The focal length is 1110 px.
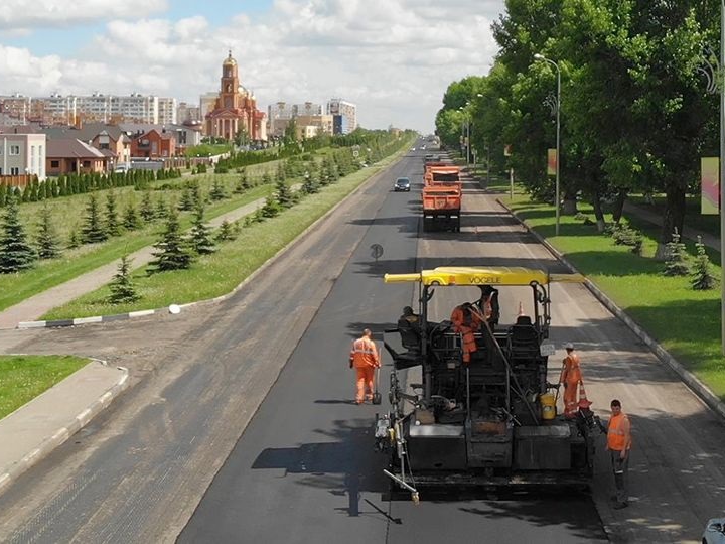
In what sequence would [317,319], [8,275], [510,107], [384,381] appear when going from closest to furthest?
[384,381] → [317,319] → [8,275] → [510,107]

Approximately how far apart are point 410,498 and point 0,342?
61.2 ft

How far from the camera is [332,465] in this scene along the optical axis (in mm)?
16861

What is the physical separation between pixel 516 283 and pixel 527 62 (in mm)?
53560

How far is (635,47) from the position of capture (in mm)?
40631

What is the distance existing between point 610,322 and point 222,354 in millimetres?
10961

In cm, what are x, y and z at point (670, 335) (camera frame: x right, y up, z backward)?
(758, -158, -2710)

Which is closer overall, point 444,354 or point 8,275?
point 444,354

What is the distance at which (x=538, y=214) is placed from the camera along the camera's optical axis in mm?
67498

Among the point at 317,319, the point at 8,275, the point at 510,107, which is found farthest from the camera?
the point at 510,107

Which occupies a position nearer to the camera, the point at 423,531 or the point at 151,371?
the point at 423,531

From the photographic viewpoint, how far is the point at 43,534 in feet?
45.5

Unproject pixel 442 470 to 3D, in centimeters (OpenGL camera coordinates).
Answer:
(110, -273, -1517)

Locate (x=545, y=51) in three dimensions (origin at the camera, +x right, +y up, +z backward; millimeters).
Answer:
(9996, 12035, -60327)

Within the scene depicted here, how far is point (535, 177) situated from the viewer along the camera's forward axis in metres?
64.5

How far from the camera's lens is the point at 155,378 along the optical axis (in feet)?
79.8

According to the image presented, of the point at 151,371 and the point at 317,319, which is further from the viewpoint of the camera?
the point at 317,319

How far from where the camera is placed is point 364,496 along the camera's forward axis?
50.2 ft

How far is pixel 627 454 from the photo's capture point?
14.9 meters

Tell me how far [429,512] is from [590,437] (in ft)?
8.14

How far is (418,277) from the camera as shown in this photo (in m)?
17.3

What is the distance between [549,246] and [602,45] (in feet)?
35.8

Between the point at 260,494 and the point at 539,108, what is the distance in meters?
48.4
